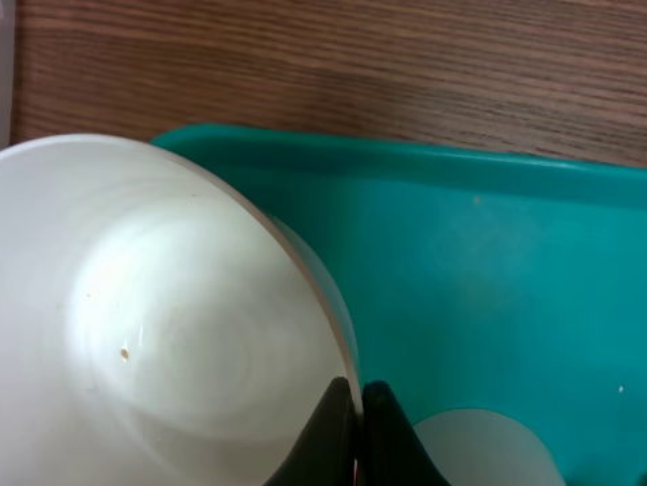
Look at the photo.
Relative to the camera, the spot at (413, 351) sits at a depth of 181 millimeters.
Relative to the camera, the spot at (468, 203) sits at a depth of 174 millimeters.
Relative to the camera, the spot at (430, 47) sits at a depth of 176 millimeters.
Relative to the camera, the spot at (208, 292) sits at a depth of 126 millimeters.
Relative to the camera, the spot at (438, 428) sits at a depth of 173 millimeters.
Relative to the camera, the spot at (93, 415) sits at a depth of 132 millimeters.
